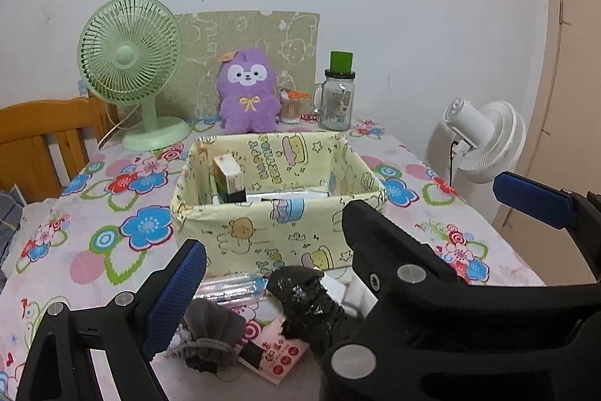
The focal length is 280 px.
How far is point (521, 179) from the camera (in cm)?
11.9
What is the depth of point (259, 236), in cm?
23.0
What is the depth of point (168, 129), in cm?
56.6
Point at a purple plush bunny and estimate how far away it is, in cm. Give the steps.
Location: (247, 78)
Edges: (219, 94), (274, 88)
Apparent size = sqrt((274 - 219)**2 + (94 - 88)**2) = 55 px
True size ~ 12.7 cm
Depth = focal length * true size / apparent size = 280 * 12.7 / 55 = 64.7 cm
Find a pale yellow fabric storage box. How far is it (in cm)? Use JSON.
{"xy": [252, 237], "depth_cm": 22.9}
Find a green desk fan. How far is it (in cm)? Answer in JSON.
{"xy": [130, 42], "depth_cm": 37.4}
